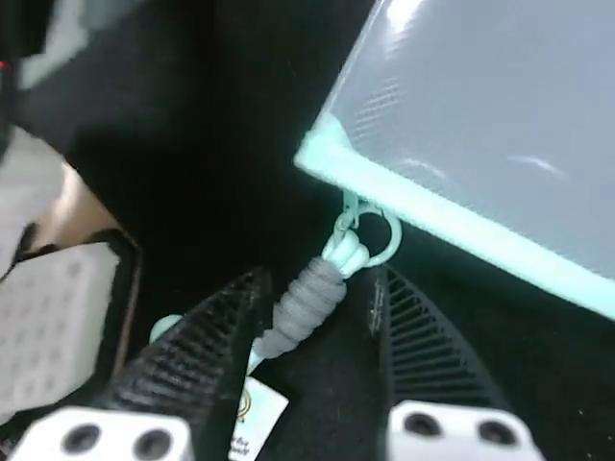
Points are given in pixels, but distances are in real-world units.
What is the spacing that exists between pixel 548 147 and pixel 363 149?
5.7cm

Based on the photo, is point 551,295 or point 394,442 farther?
point 551,295

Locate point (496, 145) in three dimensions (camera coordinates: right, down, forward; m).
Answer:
(0.062, -0.025, 0.139)

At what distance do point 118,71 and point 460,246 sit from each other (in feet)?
0.447

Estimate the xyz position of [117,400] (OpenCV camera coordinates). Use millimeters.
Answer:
(-34, 33, 82)

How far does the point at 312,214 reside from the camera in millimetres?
152

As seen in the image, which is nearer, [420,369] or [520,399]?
[420,369]

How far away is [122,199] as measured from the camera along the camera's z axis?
164 mm

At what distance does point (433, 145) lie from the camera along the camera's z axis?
14.2 cm

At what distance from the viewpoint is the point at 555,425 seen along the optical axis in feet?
0.458

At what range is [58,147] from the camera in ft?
0.551

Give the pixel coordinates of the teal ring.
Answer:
(369, 236)

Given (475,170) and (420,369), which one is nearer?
(420,369)

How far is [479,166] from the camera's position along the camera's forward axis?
14.0 centimetres

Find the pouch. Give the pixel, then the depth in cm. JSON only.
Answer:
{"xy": [480, 125], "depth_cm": 14.0}

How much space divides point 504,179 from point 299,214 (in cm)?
6.8

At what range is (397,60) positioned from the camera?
143 millimetres

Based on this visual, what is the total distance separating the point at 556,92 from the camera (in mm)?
135

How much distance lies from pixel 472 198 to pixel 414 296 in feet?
0.148
